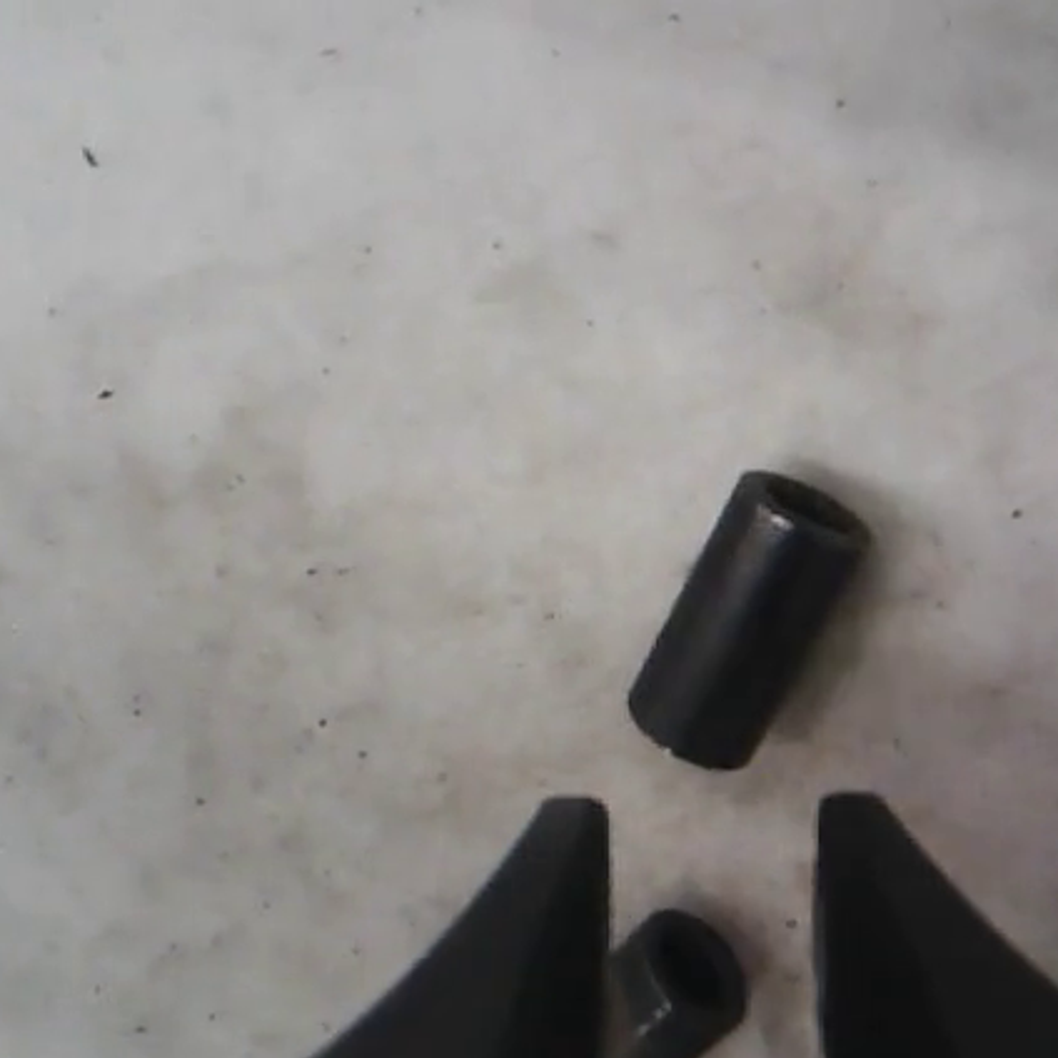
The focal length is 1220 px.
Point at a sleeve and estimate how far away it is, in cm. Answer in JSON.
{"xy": [669, 981], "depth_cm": 15.6}
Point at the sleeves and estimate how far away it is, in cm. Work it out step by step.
Position in the image: (752, 617)
Edge pixels: (677, 757), (817, 489)
Span in the image = √((817 - 677)² + (757 - 489)²) = 302 px
True span ≈ 3.7 cm
Distance from the camera = focal length · true span / span in the image = 1220 · 3.7 / 302 = 14.9 cm
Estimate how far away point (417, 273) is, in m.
0.165
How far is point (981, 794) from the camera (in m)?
0.153
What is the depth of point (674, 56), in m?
0.149
